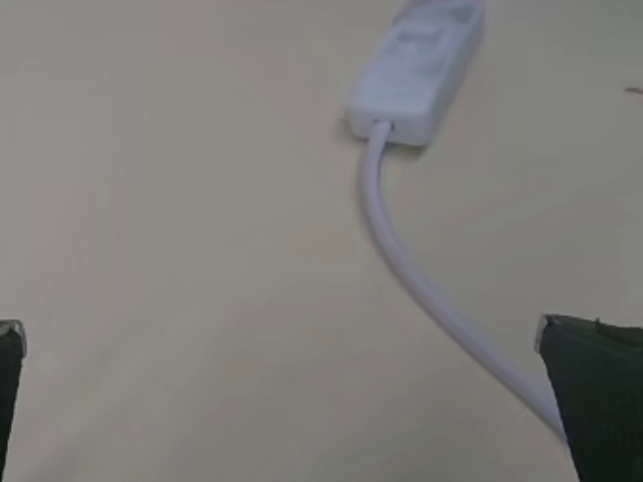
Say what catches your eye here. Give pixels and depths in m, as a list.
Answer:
- switch (418, 64): 0.220 m

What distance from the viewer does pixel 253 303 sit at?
18.8cm

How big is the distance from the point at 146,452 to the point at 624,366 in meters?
0.101

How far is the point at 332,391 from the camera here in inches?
6.74

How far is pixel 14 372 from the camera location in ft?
0.313

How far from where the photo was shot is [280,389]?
17.1 centimetres

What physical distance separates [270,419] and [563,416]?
0.253ft

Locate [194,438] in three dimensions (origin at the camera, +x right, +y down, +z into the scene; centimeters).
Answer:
(-2.7, 4.2, 15.8)

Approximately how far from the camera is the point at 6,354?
9.1 centimetres

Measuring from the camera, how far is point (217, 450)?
0.156m

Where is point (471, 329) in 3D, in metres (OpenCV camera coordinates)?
(0.035, 0.021, 0.185)

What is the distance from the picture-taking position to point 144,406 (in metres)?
0.162

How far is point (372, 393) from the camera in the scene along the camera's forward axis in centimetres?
17.1
